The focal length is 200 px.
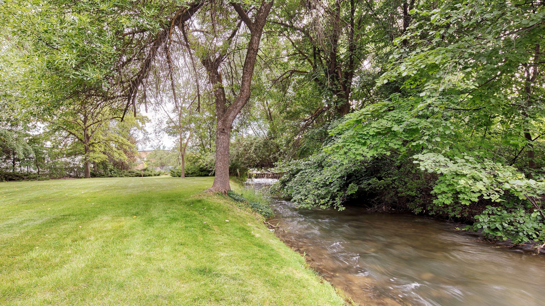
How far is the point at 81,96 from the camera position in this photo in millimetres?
5441

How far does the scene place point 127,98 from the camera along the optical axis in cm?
653

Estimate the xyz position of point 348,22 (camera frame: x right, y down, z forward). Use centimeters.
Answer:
(345, -589, 923)

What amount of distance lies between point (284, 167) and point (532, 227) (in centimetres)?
721

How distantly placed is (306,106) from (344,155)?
625 centimetres

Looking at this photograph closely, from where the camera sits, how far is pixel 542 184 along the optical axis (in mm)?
3121

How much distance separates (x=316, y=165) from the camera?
8.07m

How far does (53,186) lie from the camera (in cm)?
1023

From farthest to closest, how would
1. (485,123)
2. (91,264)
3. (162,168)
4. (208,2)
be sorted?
(162,168)
(208,2)
(485,123)
(91,264)

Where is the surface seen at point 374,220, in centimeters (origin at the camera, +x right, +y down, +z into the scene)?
(371, 246, 745)

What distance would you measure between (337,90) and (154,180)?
48.4ft

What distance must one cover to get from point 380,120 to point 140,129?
30.8 m

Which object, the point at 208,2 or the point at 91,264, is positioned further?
the point at 208,2

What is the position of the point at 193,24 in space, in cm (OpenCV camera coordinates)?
(-250, -405, 642)

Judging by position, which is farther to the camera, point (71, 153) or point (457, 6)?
point (71, 153)

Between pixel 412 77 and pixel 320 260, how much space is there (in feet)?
15.1

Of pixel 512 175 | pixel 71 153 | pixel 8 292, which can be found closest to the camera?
pixel 8 292

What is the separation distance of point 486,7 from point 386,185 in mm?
5638

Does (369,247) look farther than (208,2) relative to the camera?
No

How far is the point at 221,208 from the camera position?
20.7 ft

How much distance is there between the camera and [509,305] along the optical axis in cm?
326

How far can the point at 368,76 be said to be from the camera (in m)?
7.98

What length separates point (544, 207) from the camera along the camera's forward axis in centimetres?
447
